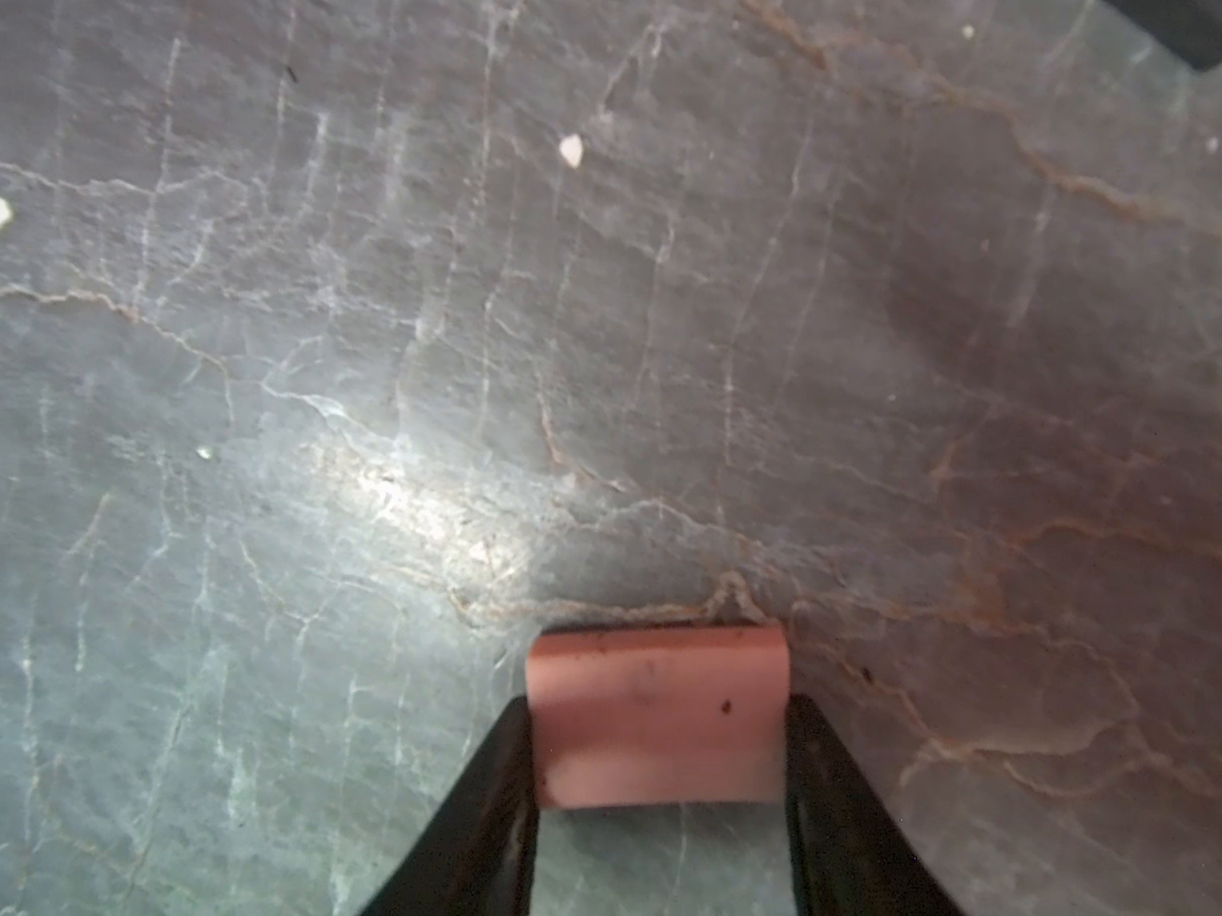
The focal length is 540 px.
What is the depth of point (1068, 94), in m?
0.093
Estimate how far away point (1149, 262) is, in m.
0.095
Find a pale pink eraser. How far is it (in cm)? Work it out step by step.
Pixel: (653, 707)
Endpoints: (532, 721), (784, 712)
Size in pixels = √((784 − 532)² + (721 − 712)²) = 252 px
Real size ≈ 4.2 cm
Distance from the camera = focal length × real size ÷ size in pixels = 540 × 4.2 ÷ 252 = 9.0 cm
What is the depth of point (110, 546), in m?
0.097
